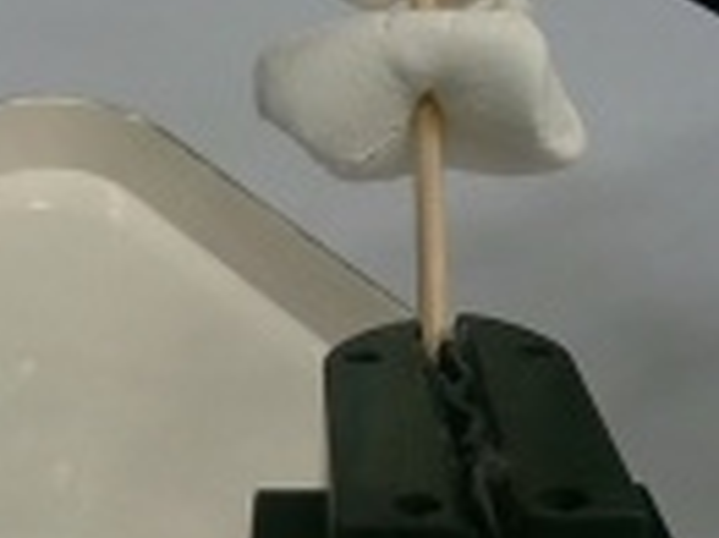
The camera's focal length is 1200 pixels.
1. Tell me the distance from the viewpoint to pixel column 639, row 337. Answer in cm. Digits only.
32.8
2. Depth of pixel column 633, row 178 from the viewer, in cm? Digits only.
40.3
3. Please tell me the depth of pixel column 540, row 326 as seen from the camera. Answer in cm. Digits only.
32.0
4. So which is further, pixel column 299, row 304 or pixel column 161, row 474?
pixel column 299, row 304
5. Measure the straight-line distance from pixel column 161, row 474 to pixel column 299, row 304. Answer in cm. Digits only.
6.5
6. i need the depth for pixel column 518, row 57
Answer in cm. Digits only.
10.2
